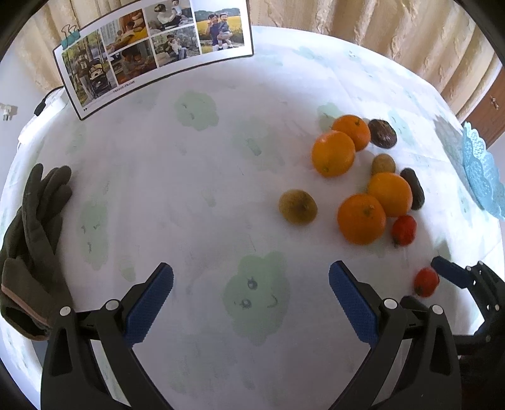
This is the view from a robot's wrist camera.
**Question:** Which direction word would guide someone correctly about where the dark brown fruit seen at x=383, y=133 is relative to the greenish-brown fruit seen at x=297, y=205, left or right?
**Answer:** Right

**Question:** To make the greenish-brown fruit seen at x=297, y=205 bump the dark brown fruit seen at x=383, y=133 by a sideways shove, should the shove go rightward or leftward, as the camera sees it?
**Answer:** Rightward

